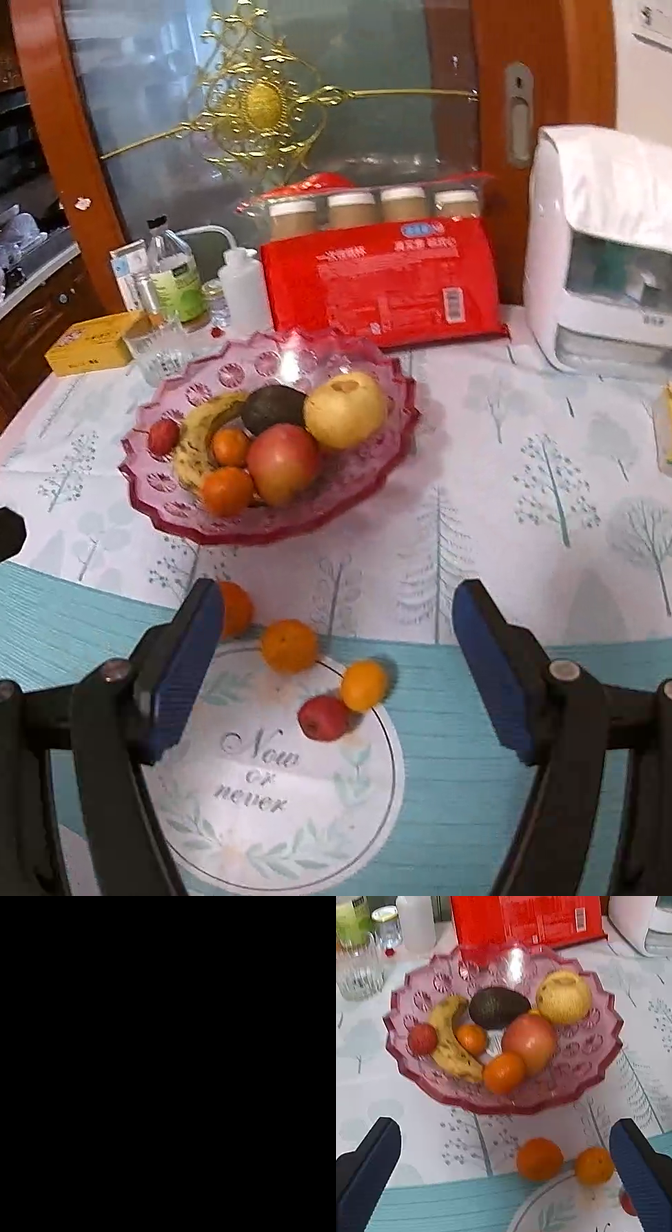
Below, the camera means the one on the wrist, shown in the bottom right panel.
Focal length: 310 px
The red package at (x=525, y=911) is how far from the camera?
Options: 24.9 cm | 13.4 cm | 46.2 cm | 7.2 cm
46.2 cm
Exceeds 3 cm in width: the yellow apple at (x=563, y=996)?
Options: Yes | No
Yes
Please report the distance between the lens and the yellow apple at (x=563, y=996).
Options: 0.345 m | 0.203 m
0.345 m
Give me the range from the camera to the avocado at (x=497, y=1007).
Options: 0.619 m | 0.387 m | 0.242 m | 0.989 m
0.387 m
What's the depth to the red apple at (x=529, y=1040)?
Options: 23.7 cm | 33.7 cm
33.7 cm
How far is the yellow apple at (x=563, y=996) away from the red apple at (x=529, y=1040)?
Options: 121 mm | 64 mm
64 mm
